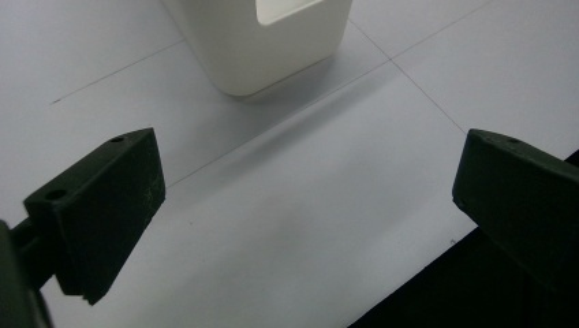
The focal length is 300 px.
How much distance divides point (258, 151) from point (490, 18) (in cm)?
18.7

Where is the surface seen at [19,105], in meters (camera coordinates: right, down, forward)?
(-0.166, -0.036, 0.181)

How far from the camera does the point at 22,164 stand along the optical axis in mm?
165

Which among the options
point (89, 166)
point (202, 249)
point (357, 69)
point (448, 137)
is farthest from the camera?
point (357, 69)

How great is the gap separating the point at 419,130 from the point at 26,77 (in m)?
0.25

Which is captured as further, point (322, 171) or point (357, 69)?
point (357, 69)

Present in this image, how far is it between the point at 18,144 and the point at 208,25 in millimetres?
140

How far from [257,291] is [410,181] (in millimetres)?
96

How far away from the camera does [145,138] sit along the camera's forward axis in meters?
0.08

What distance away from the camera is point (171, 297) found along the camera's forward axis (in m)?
0.14

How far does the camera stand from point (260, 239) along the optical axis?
14.6 centimetres

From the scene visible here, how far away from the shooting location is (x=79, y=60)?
0.642 feet

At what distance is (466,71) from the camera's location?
18.6cm

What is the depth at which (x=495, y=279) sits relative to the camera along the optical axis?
13.6 centimetres

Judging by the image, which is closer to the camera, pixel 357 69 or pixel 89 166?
pixel 89 166

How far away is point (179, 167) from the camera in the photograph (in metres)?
0.16

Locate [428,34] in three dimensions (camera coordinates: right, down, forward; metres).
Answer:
(0.095, -0.087, 0.198)

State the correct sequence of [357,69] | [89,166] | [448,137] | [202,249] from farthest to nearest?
1. [357,69]
2. [448,137]
3. [202,249]
4. [89,166]

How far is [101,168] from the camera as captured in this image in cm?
6.5

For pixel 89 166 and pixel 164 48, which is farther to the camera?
pixel 164 48

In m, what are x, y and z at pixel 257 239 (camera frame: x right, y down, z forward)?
(-0.015, 0.038, 0.146)

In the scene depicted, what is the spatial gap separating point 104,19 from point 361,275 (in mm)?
239

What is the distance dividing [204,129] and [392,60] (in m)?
0.13
